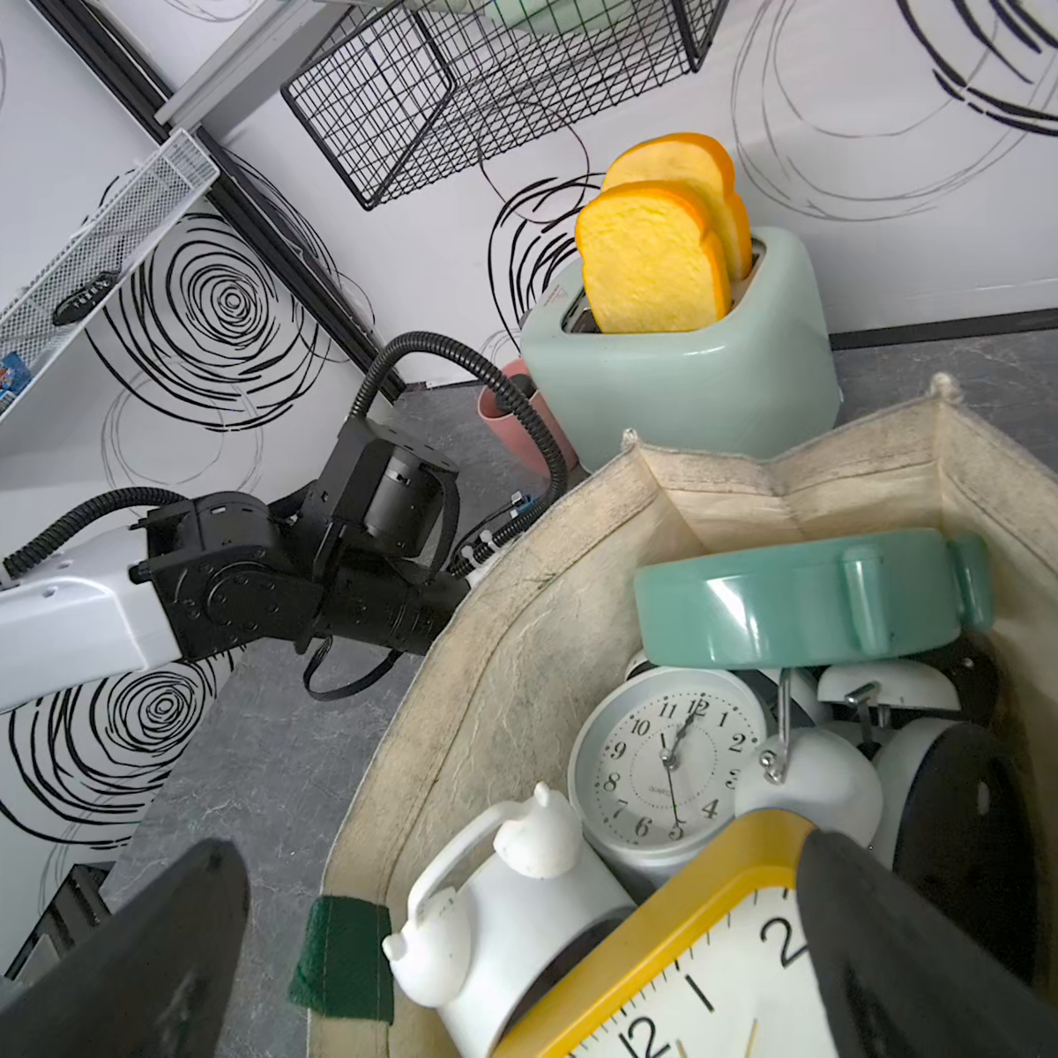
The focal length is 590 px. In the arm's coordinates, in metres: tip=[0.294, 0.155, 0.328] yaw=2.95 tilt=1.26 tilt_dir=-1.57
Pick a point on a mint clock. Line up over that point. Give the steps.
Mint clock: pixel (809, 596)
Where the gripper would land: (716, 967)
Error right in the image ≈ 0.053 m
Error up in the image ≈ 0.093 m
Image right, in the arm's axes = (cos(yaw), sin(yaw)) = (cos(2.95), sin(2.95)) = (-0.982, 0.190)
Image up, in the arm's axes = (-sin(yaw), cos(yaw)) = (-0.190, -0.982)
Move = error right × image right + error up × image up = 0.053 × (-0.982, 0.190) + 0.093 × (-0.190, -0.982) = (-0.070, -0.081) m
Target = tip + move = (0.294, 0.155) + (-0.070, -0.081) = (0.224, 0.074) m
Length of the move = √((-0.070)² + (-0.081)²) = 0.107 m
Lined up before moving (within 0.02 m)? 0.107 ≥ 0.02, so no
